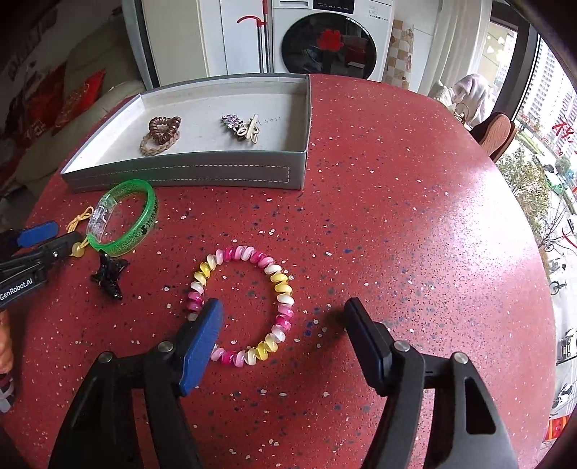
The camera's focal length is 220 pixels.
> Figure out the depth difference between point x=111, y=156 and the closer point x=425, y=290
Answer in mm.
86
> Estimate, in the real 3D scene, the distance from point x=337, y=218 to point x=267, y=228. Answer in mm.
51
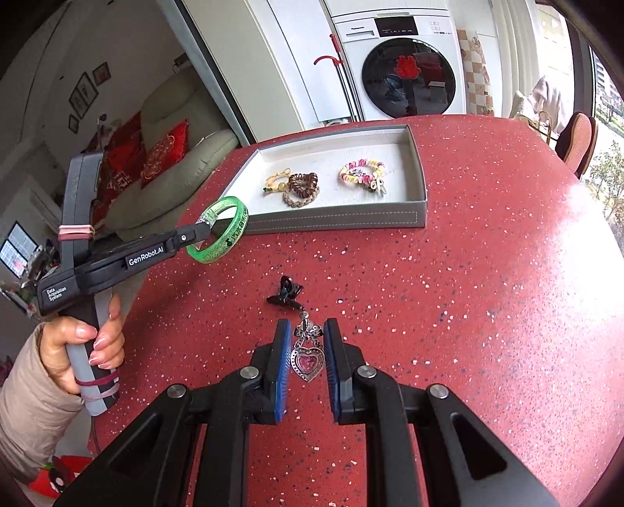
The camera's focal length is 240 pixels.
> Figure out the depth difference between point x=135, y=113 and the closer point x=348, y=135
Answer in mm.
1271
> Estimate, in the real 3D scene, the distance from point x=179, y=161 to point x=208, y=175. Answer in mm.
305
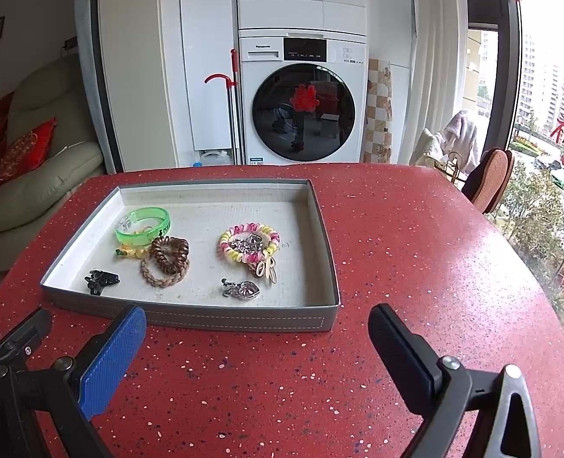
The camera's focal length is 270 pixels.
> Figure out the depth difference between point x=366, y=161 and the closer point x=118, y=324
Answer in mm.
1317
> Estimate, in the real 3D scene, the distance from point x=464, y=217 to point x=165, y=427. Answer in mm.
466
